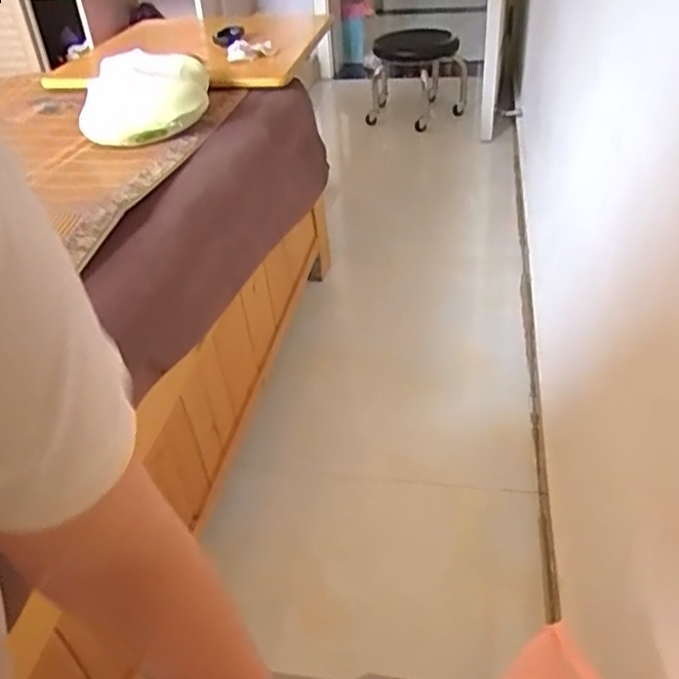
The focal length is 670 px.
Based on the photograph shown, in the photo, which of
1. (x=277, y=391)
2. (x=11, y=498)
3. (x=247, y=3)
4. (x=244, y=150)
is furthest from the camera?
(x=247, y=3)

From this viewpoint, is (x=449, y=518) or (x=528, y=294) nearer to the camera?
(x=449, y=518)

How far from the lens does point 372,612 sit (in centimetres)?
114.9

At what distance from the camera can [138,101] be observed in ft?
3.781

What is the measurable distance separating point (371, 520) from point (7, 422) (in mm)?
1018

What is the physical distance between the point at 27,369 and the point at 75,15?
8.754 ft

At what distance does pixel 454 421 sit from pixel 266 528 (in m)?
0.423

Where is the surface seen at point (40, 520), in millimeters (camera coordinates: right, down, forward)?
(-139, 84, 312)

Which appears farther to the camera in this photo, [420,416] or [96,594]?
[420,416]

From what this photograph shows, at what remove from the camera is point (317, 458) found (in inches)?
49.92

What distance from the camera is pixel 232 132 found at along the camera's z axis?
1.199 meters

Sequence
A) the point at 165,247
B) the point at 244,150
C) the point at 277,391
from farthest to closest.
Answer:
the point at 277,391 > the point at 244,150 > the point at 165,247

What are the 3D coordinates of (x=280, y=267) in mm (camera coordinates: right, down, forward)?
(-116, -142, 1316)

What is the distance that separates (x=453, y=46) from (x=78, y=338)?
235.5 centimetres

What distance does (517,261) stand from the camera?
76.92 inches

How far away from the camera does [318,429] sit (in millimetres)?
1290

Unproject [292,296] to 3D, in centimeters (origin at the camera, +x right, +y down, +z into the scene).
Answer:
(-9.9, -9.0, 141.9)

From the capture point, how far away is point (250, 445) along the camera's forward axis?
1285 millimetres

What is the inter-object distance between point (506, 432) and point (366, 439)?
0.270m

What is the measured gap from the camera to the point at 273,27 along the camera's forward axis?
2.442 meters

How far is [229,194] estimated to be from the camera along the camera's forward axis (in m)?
1.128

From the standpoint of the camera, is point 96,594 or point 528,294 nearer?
point 96,594

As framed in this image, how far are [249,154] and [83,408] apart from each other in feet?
3.061
